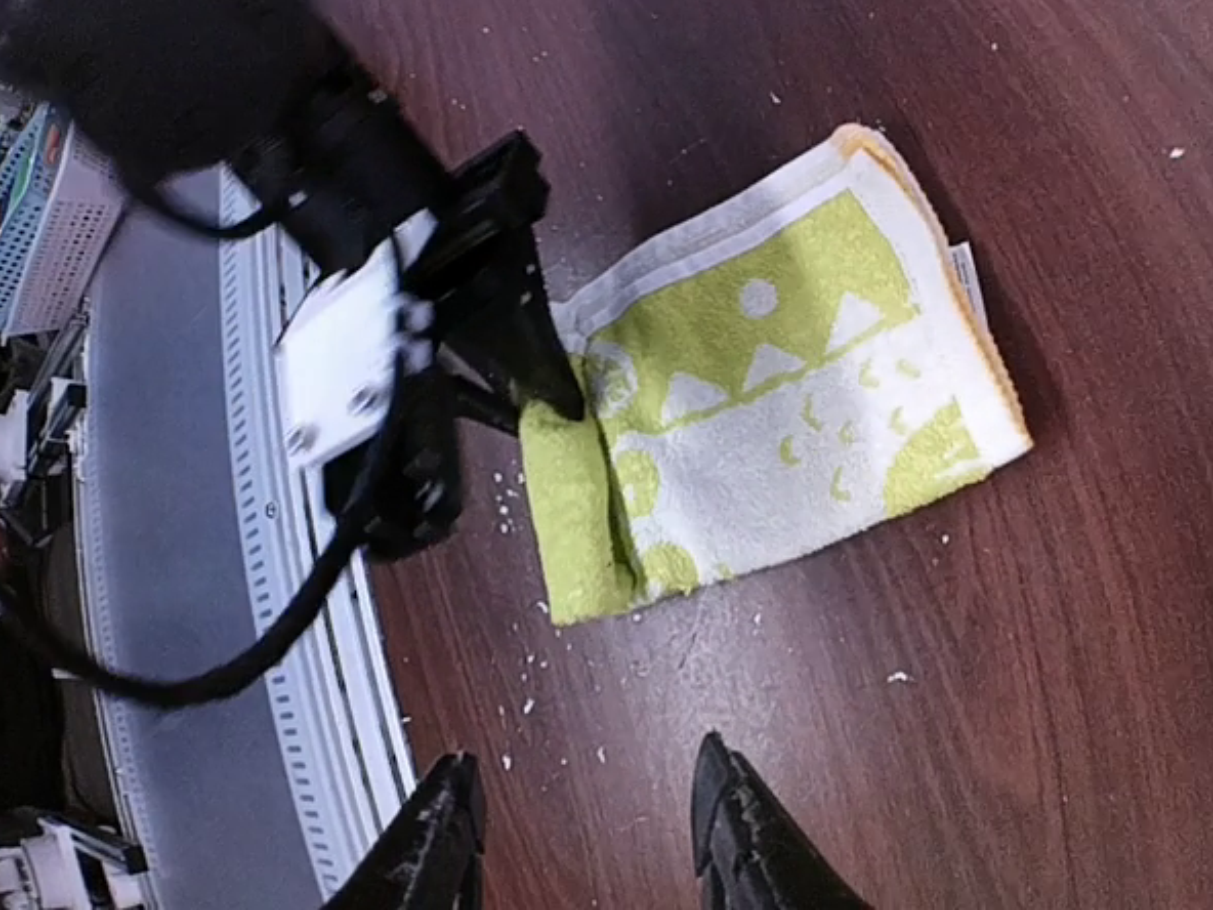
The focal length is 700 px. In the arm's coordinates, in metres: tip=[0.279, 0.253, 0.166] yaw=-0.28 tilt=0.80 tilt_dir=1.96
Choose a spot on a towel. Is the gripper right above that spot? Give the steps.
Towel: at (793, 376)
Where the gripper would land: (834, 638)
Gap right in the picture ≈ -0.007 m
Gap up in the picture ≈ 0.091 m
Picture right, in the arm's axes = (cos(yaw), sin(yaw)) = (cos(-0.28), sin(-0.28)) = (0.961, -0.276)
Picture up, in the arm's axes = (-sin(yaw), cos(yaw)) = (0.276, 0.961)
Move = gap right · picture right + gap up · picture up = -0.007 · (0.961, -0.276) + 0.091 · (0.276, 0.961) = (0.018, 0.089) m
Target = tip + move = (0.279, 0.253) + (0.018, 0.089) = (0.297, 0.342) m
Distance to move = √(0.018² + 0.089²) = 0.091 m
Lined up (within 0.02 m)? 0.091 ≥ 0.02, so no
